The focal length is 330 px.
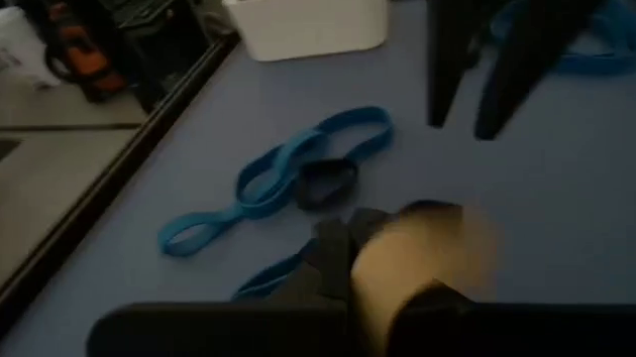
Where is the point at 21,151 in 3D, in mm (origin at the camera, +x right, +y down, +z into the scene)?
(-2046, -185, 2256)

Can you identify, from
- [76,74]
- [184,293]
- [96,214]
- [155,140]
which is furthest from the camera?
[76,74]

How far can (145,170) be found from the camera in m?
0.340

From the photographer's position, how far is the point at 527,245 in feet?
0.634

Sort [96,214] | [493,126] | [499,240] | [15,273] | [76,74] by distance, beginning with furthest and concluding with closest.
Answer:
[76,74]
[96,214]
[15,273]
[499,240]
[493,126]

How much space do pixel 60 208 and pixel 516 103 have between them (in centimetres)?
218.7

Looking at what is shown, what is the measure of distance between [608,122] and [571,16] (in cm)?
21.7

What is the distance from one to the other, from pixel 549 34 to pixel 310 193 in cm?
18.9

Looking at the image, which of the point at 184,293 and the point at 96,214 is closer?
the point at 184,293

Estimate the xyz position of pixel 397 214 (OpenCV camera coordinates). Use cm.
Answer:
(5.5, 2.5, 22.7)

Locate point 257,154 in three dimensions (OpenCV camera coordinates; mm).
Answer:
(-57, -23, 313)

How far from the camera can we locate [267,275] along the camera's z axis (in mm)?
209

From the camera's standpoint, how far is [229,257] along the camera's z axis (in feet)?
0.790

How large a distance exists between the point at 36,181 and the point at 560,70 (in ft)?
8.348

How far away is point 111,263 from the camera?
26.5cm

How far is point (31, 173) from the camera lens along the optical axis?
2.030m

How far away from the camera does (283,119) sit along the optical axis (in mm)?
342

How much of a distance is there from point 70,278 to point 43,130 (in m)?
2.856

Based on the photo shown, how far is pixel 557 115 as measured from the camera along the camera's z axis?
254 millimetres

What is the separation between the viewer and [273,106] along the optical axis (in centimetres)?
36.4

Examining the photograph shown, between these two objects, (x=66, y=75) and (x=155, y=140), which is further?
(x=66, y=75)

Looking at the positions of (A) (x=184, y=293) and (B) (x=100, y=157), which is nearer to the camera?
(A) (x=184, y=293)

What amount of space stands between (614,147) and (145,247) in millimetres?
359
